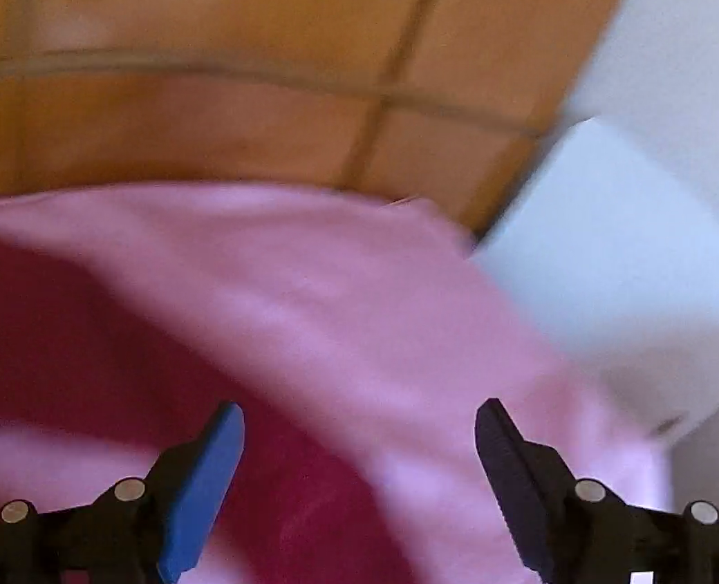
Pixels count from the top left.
distance from the spot at pixel (293, 443) to the spot at pixel (209, 104), in cm?
~35.1 cm

Give the depth of the spot at pixel (191, 114) relative to the camera. Use cm.
~40.7 cm

The spot at pixel (314, 196) and the spot at pixel (293, 443): which of them is farther from the lens?
the spot at pixel (314, 196)

Which is nearer to us in this shot, the spot at pixel (114, 242) or the spot at pixel (209, 104)?
the spot at pixel (114, 242)

What depth would a depth sensor at the camera report for the spot at pixel (119, 256), in cm?
~32.5 cm

